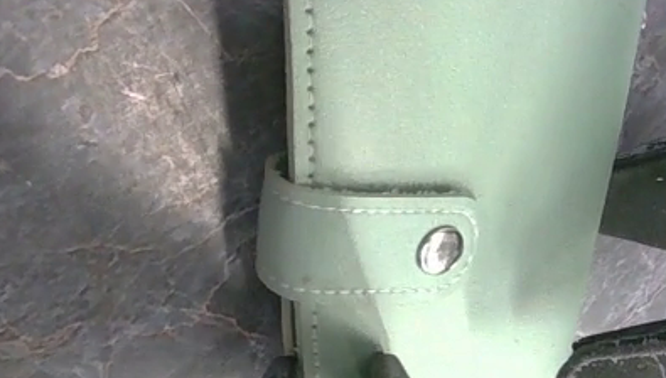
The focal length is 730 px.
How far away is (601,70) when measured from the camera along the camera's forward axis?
0.142 metres

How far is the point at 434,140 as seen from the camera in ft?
0.427

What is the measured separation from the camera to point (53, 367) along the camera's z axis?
127 millimetres

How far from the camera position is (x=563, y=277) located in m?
0.161

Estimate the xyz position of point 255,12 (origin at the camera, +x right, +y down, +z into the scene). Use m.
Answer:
(-0.013, -0.030, 0.129)

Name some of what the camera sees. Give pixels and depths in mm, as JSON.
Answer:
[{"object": "fastened strap", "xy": [361, 243], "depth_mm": 128}]

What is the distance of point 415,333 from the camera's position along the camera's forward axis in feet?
0.468

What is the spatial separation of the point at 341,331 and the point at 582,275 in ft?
0.206

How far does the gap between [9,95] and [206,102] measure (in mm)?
32

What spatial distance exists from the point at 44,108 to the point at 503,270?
0.091m

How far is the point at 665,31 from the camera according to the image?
18.5 cm

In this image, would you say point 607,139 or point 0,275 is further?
point 607,139

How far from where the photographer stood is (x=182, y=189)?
13.1 centimetres

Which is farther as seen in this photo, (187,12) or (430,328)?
(430,328)

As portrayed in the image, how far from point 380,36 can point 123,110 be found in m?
0.044

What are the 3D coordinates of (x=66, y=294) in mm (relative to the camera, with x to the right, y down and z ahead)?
(-46, 18, 125)

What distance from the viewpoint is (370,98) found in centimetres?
12.4
